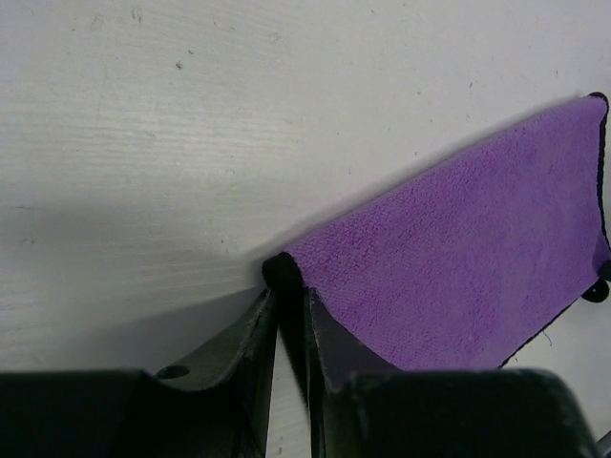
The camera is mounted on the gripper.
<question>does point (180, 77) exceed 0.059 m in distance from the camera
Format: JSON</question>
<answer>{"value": true}</answer>
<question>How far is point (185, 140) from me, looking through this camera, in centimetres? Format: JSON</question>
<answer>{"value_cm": 12.9}</answer>
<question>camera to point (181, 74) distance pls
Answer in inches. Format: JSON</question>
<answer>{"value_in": 4.9}</answer>
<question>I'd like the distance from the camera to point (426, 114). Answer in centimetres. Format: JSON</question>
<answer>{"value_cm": 19.2}</answer>
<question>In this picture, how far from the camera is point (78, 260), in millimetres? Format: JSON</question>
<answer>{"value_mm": 114}</answer>
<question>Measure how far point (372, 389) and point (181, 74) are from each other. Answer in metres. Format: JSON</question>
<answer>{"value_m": 0.125}</answer>
